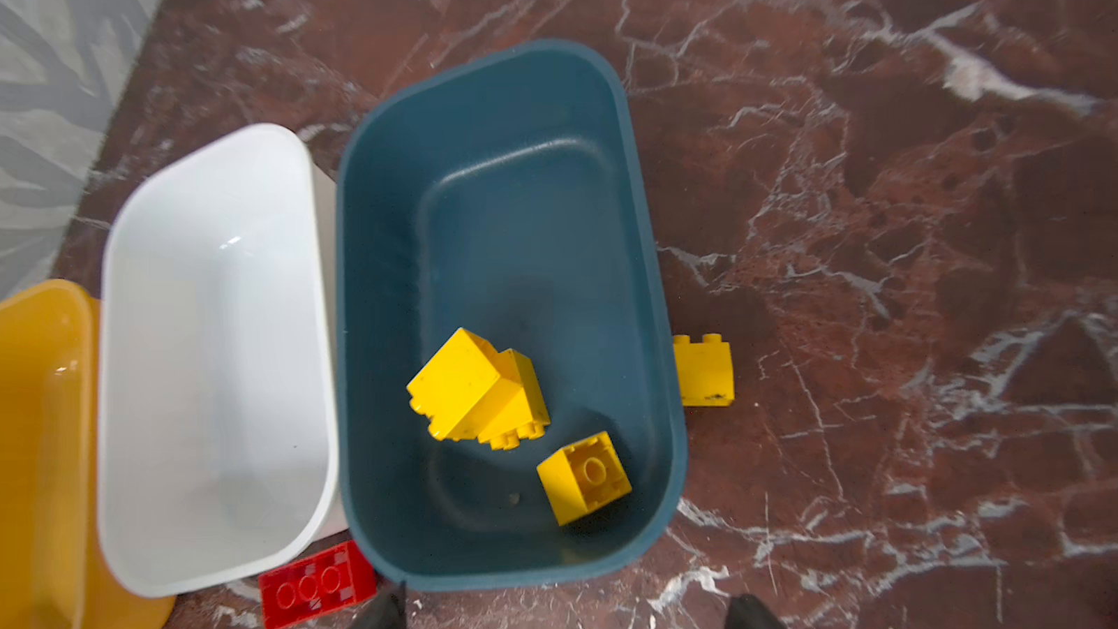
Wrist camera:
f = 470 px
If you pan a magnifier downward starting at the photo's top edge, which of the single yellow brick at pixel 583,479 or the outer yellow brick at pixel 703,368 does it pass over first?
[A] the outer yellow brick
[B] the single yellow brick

A

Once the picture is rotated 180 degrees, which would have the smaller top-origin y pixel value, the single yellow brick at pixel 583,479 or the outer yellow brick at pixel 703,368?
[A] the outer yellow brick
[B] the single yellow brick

B

